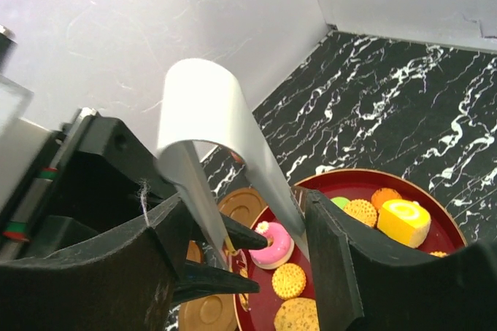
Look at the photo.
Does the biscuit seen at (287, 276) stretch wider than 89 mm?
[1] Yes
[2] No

[2]

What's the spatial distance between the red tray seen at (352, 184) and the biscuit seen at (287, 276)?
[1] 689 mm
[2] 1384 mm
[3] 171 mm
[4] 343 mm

[3]

